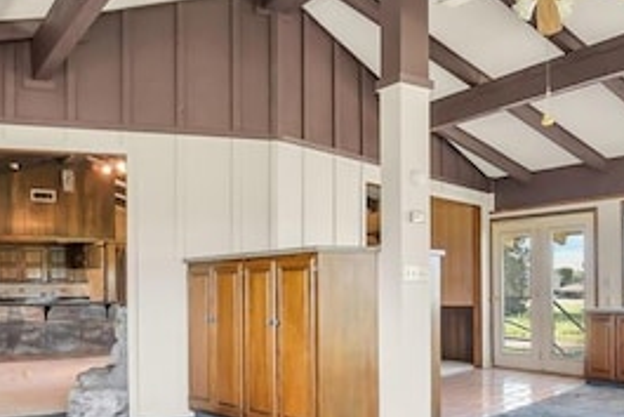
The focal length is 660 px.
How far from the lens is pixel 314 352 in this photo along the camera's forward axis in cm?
449

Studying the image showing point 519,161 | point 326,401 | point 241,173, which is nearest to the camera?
point 326,401

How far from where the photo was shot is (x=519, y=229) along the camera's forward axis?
893 centimetres

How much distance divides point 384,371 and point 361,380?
0.56 ft

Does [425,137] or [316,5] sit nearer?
[425,137]

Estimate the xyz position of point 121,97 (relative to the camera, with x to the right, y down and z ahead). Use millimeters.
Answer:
(-1531, -898, 6351)

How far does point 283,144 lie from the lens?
6601mm

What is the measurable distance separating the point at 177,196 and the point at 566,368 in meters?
5.20

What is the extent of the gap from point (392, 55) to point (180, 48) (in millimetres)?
2478

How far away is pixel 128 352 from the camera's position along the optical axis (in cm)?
610

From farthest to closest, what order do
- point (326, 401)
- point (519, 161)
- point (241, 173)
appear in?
1. point (519, 161)
2. point (241, 173)
3. point (326, 401)

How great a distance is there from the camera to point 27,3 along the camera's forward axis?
5.72 metres

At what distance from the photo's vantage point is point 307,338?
179 inches

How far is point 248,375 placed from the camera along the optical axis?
17.0 feet

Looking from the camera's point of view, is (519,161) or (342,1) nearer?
(342,1)

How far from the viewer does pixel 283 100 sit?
6711mm

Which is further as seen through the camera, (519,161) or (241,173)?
(519,161)

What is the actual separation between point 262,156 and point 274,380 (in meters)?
2.43

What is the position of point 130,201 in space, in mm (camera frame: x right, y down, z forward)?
(-1471, -19, 6258)

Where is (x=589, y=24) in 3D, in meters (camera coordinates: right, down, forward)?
(2.44, -1.61, 5.64)

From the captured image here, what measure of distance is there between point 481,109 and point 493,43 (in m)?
0.73

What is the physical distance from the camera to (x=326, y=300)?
448 cm

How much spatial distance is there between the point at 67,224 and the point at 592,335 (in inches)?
389
